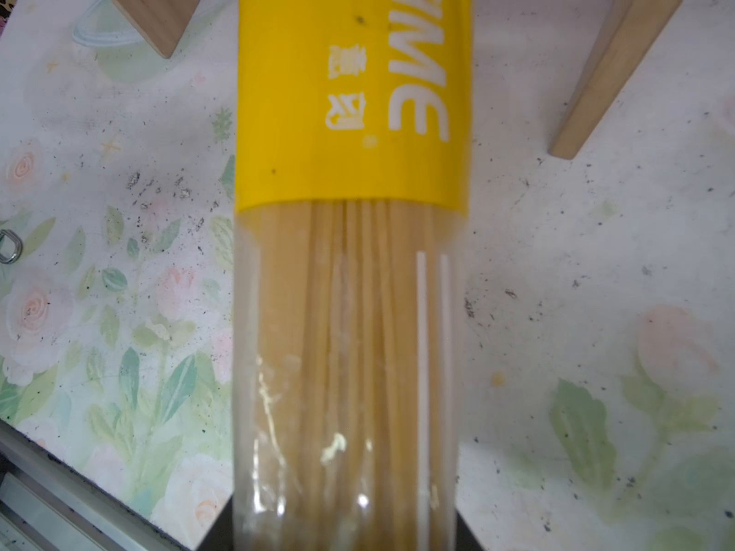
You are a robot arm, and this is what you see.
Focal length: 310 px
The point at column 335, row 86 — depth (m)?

0.074

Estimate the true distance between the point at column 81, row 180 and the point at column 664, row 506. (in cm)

51.9

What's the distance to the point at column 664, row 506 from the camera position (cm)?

16.4

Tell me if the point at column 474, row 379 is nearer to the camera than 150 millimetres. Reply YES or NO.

NO

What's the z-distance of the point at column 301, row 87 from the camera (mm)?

74

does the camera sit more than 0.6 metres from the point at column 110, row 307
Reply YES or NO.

NO

